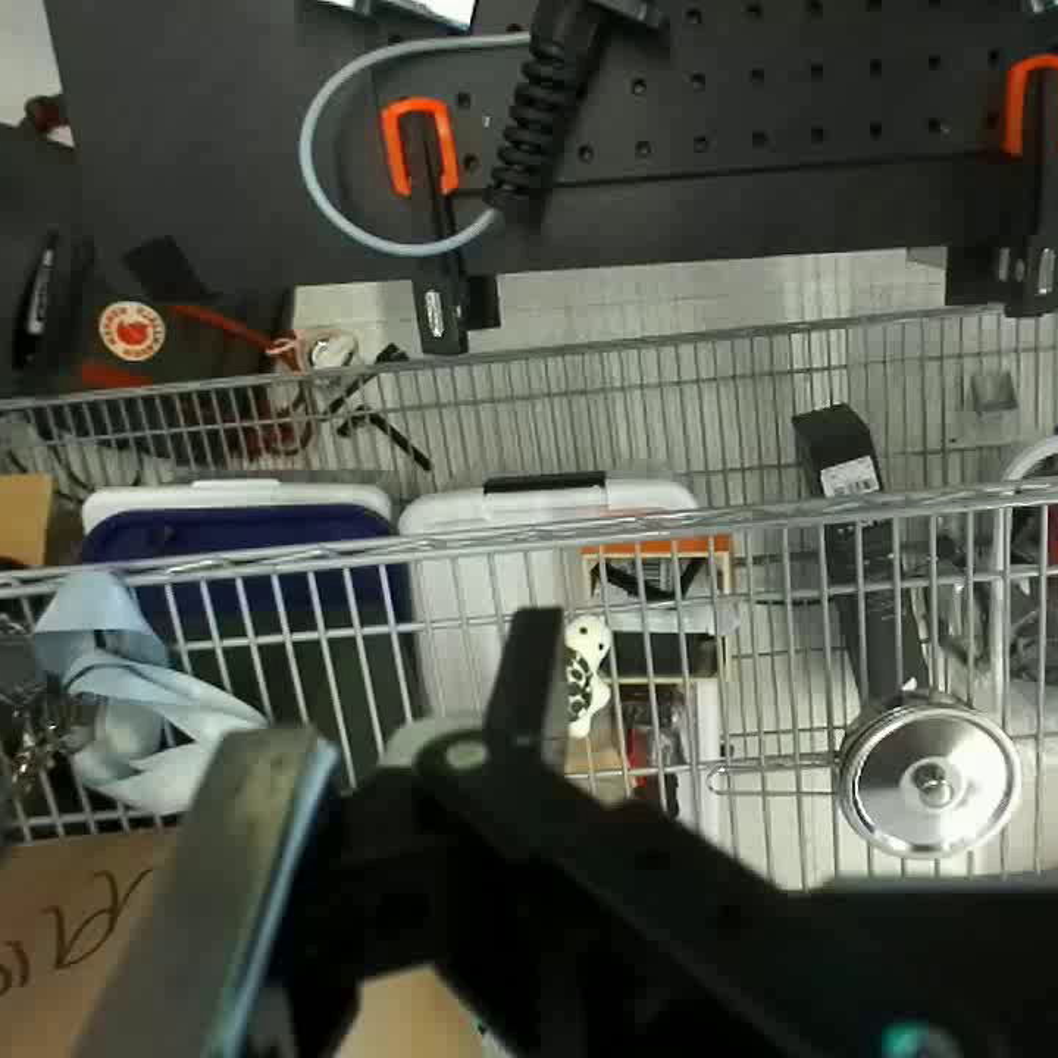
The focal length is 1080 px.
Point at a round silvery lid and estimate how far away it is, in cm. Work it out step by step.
Position in the image: (927, 781)
Endpoints: (847, 818), (1006, 738)
Size in the image = √((1006 - 847)² + (818 - 738)²) = 178 px
Physical size ≈ 10.1 cm
Depth = focal length · physical size / size in the image = 1080 · 10.1 / 178 = 61.3 cm
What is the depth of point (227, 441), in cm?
128.4
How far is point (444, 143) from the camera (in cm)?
48.0
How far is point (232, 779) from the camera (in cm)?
10.6
